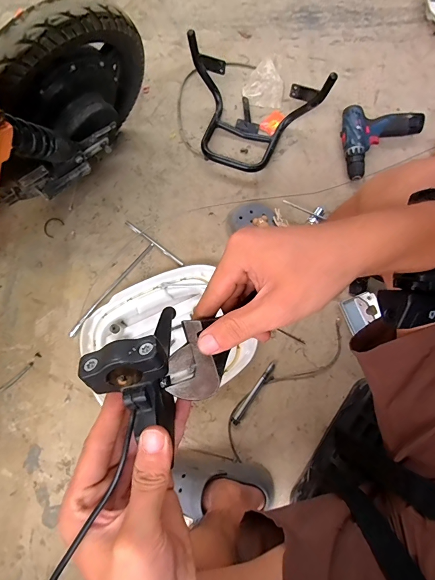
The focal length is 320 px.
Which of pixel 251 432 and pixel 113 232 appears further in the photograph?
pixel 113 232

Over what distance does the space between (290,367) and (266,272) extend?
1.744ft

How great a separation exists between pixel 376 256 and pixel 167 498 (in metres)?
0.221

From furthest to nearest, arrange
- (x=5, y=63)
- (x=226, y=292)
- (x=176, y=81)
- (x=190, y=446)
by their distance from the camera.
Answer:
(x=176, y=81) > (x=190, y=446) > (x=5, y=63) > (x=226, y=292)

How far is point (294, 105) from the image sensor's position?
2.761 ft

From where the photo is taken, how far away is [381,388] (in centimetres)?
40.8

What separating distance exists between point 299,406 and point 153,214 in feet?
1.822

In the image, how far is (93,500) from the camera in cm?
19.8

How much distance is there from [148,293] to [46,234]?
1.008 feet

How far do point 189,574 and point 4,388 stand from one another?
0.666 meters

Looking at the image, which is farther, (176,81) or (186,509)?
(176,81)

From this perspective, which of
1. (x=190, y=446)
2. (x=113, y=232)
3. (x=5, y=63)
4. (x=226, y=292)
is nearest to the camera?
(x=226, y=292)

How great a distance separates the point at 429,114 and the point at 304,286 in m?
0.938

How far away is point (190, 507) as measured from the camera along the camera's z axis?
57.4 centimetres

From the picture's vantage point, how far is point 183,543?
0.217 metres

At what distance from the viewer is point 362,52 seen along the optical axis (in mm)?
893

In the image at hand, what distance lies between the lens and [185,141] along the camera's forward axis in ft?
2.722

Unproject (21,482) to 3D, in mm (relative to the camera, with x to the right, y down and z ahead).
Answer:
(-399, 393, 652)

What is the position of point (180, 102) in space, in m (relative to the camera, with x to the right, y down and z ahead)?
(-0.098, -0.503, 0.856)

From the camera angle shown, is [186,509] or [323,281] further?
[186,509]

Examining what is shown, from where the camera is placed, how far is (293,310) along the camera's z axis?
204mm

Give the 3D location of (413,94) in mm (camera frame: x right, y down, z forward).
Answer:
(524, -522, 855)

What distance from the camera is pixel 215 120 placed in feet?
2.648
